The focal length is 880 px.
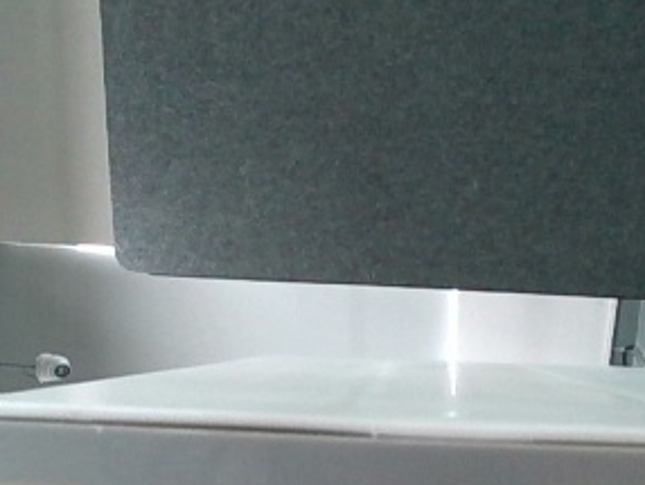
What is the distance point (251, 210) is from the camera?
2716mm

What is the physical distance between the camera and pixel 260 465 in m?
0.138

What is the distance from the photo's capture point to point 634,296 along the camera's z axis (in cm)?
260.1

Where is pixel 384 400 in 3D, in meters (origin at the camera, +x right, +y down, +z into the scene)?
(0.013, 0.034, 0.184)

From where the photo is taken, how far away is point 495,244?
8.632 ft

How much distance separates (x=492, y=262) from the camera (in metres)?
2.646

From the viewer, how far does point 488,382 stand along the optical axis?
0.920 feet

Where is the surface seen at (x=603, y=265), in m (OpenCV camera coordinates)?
(0.841, 0.069, 2.593)

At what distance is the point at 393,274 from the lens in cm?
270.1

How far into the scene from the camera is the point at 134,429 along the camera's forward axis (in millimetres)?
141

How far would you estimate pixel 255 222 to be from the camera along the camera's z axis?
272.3 centimetres
